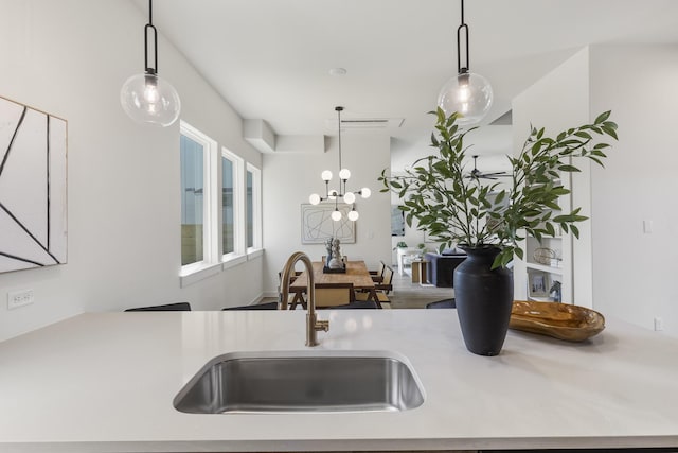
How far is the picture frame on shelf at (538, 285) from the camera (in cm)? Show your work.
Opposite edges: (539, 270), (539, 297)
Real size: about 29.6 cm
Size in pixels = 297 - 270 = 27 px
Focal length: about 340 px
Distance from the camera = focal length * real size / size in pixels = 340 * 29.6 / 27 = 372.7 cm
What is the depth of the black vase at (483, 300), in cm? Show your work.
Opposite edges: (484, 245), (484, 356)
Real size: about 32.8 cm
Size in pixels = 356 - 245 = 111 px
Distance from the camera = focal length * real size / size in pixels = 340 * 32.8 / 111 = 100.5 cm
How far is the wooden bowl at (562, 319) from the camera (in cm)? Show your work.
Opposite edges: (511, 312), (604, 328)
Real size: about 34.0 cm
Size in pixels = sqrt((604 - 511)^2 + (328 - 312)^2) = 94 px
Distance from the camera = focal length * real size / size in pixels = 340 * 34.0 / 94 = 123.0 cm
